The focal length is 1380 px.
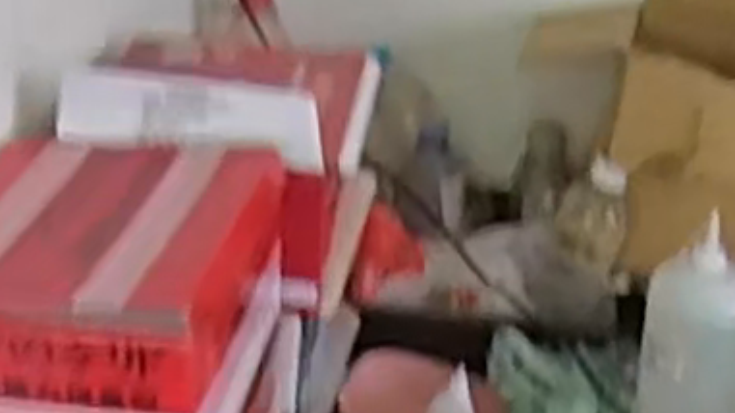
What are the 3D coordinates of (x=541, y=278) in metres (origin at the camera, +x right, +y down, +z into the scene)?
(0.161, 0.067, 1.277)

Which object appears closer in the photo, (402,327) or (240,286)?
(240,286)

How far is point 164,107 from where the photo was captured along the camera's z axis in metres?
0.96

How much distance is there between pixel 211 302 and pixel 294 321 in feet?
0.76

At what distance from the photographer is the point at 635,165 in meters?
1.20

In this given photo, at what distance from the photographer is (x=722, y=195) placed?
1.17 metres

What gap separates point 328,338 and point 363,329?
11.2cm

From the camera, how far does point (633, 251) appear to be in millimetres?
1280

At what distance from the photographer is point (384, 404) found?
119.8cm

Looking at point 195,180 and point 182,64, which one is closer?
point 195,180

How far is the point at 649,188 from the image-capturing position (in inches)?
47.53

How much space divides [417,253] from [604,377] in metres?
0.21

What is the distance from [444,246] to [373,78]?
216mm

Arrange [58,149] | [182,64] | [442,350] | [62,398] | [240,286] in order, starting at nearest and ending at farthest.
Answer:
[62,398], [240,286], [58,149], [182,64], [442,350]

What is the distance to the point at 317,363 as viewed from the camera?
3.691 ft

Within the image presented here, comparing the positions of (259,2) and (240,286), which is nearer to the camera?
(240,286)

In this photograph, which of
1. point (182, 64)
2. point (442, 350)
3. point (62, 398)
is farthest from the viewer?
point (442, 350)

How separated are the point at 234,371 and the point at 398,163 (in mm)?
604

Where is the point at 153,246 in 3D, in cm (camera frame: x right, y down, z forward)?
(-12.4, 2.3, 80.4)

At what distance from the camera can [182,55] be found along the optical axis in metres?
1.15

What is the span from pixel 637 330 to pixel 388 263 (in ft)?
0.77

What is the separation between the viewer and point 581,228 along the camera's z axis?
1.31 metres

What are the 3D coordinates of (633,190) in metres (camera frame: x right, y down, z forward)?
(0.235, -0.014, 1.216)
